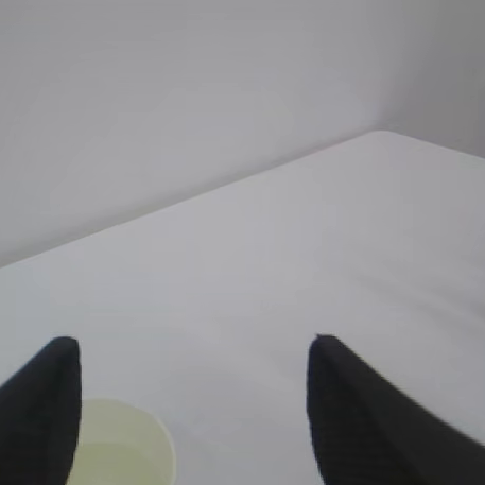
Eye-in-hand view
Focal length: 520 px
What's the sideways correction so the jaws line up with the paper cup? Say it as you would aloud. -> Left by four centimetres.
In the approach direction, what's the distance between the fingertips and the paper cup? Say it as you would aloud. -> Twelve centimetres.
